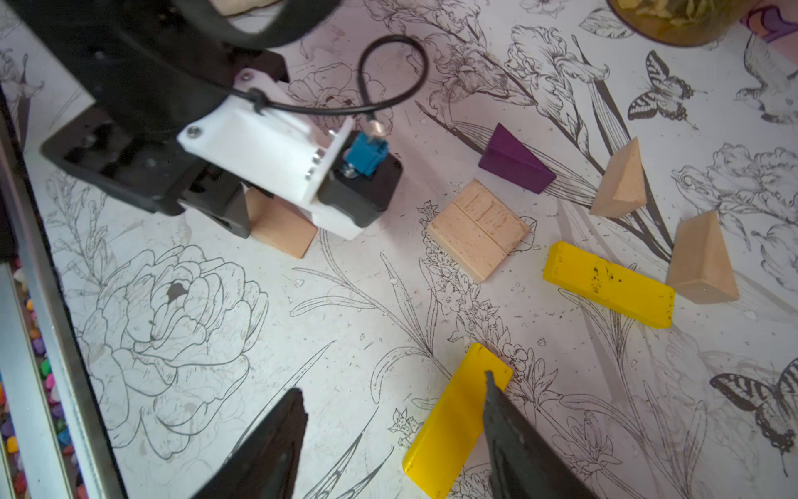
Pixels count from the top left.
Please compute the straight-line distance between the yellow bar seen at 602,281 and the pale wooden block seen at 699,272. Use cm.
6.6 centimeters

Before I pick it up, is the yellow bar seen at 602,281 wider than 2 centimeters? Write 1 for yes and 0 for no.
1

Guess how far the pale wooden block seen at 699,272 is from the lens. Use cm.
20.6 centimeters

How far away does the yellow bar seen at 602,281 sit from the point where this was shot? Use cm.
21.5 centimeters

